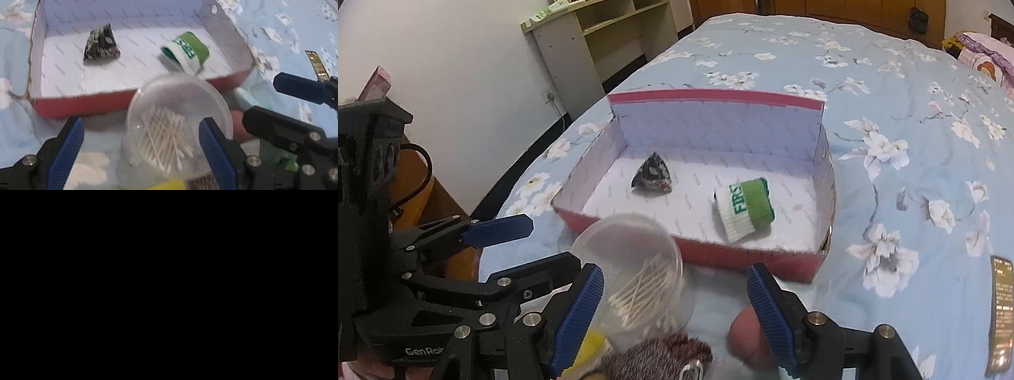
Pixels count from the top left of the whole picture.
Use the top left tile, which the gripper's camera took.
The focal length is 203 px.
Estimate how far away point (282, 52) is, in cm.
35.5
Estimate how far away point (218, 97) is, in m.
0.171
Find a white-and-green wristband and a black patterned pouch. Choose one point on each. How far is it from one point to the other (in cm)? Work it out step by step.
White-and-green wristband: at (187, 52), depth ≈ 26.1 cm
Black patterned pouch: at (100, 43), depth ≈ 24.8 cm
Difference across the image ≈ 11.1 cm
Depth difference = 26.1 - 24.8 = 1.3 cm
Total distance = √(difference across the image² + depth difference²) = √(11.1² + 1.3²) = 11.2 cm
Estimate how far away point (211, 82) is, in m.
0.222
